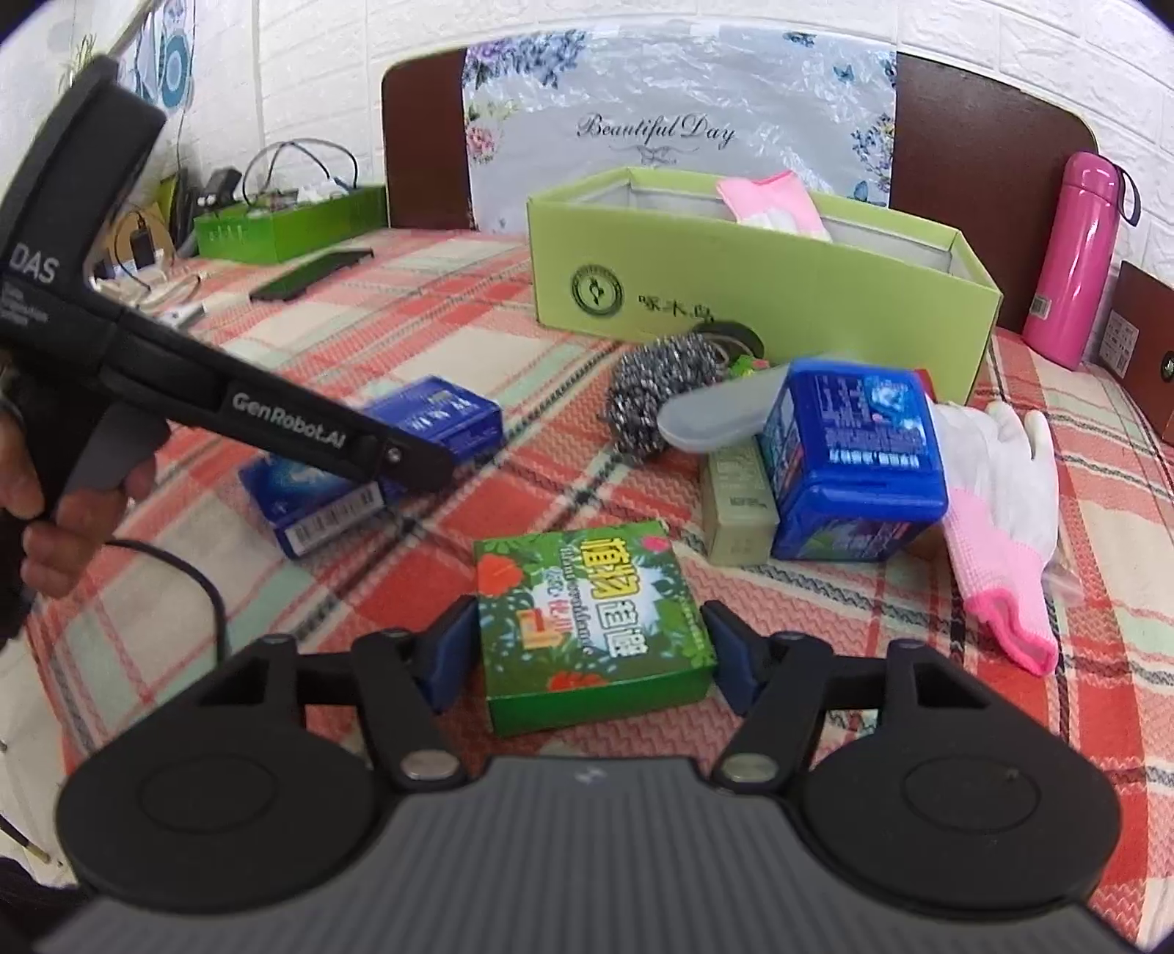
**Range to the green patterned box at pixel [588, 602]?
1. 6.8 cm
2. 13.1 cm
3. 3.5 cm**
2.

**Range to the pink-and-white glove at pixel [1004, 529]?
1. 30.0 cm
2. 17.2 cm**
2.

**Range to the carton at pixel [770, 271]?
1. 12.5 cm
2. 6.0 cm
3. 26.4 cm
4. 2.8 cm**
3.

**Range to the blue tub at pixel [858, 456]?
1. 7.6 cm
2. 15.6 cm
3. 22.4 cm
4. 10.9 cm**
2.

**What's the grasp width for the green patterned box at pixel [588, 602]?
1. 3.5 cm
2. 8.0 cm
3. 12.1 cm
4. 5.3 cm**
4.

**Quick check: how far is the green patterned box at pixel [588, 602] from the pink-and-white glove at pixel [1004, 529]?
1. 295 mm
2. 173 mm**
2.

